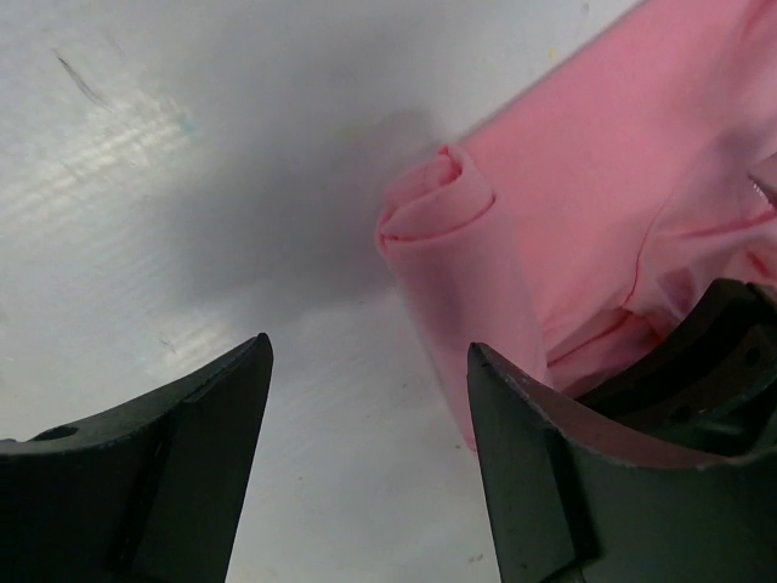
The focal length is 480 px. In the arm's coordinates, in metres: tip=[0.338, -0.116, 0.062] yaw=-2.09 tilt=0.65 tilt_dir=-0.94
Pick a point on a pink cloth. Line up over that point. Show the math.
Pink cloth: at (556, 239)
Where the gripper would land: (335, 300)
Offset right in the picture ~ 0.102 m
Offset up in the picture ~ 0.021 m
Picture right, in the arm's axes = (cos(yaw), sin(yaw)) = (cos(-2.09), sin(-2.09)) = (-0.496, -0.868)
Picture up, in the arm's axes = (-sin(yaw), cos(yaw)) = (0.868, -0.496)
Move = offset right * picture right + offset up * picture up = 0.102 * (-0.496, -0.868) + 0.021 * (0.868, -0.496) = (-0.032, -0.099) m
Goal = tip + move = (0.338, -0.116) + (-0.032, -0.099) = (0.306, -0.215) m
Length of the move = sqrt((-0.032)**2 + (-0.099)**2) = 0.104 m
Lined up before the move (within 0.02 m)? 0.104 >= 0.02, so no
